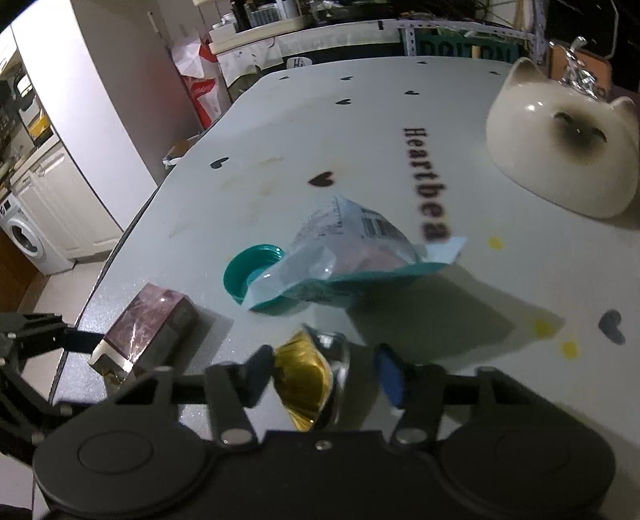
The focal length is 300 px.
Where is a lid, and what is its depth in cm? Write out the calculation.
Position in the image: (243, 271)
Endpoints: (227, 292), (269, 244)
Apparent span = √((269 − 227)² + (292 − 244)²) = 64 px
True span ≈ 4.7 cm
Depth = focal length × true span / apparent span = 300 × 4.7 / 64 = 22.0 cm
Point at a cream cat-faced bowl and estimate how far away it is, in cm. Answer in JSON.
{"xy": [559, 151], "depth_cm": 17.4}
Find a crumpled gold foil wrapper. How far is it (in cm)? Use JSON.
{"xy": [303, 372], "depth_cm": 12.9}
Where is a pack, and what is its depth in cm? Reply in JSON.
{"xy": [147, 324], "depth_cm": 18.3}
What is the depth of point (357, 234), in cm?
15.0
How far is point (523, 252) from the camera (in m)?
0.189
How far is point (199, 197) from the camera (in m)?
0.316
